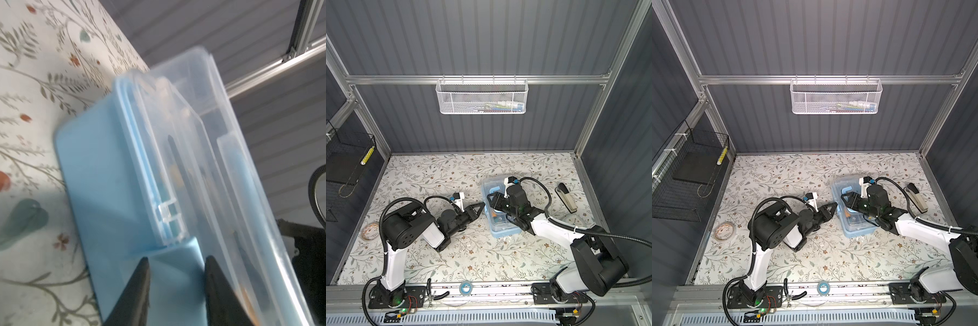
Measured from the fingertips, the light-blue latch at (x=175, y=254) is 0.7 centimeters away.
